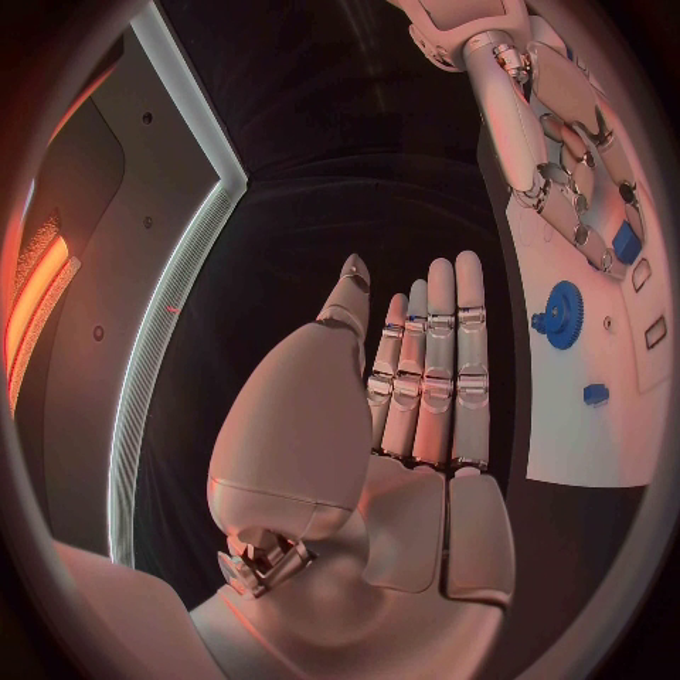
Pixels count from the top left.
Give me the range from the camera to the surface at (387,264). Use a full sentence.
The distance from the camera to the surface at (387,264) is 22.7 inches.
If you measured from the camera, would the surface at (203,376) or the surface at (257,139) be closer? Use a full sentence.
In this photo, of the surface at (203,376) and the surface at (257,139), the one closer to the camera is the surface at (203,376).
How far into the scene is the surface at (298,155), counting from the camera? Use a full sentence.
The camera is separated from the surface at (298,155) by 36.1 inches.
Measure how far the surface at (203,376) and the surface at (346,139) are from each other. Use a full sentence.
Measured point to point, the surface at (203,376) and the surface at (346,139) are 45.1 inches apart.
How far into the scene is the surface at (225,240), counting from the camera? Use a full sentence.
The range from the camera to the surface at (225,240) is 36.6 inches.
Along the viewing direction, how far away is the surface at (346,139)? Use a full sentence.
In this image, the depth of the surface at (346,139) is roughly 31.6 inches.
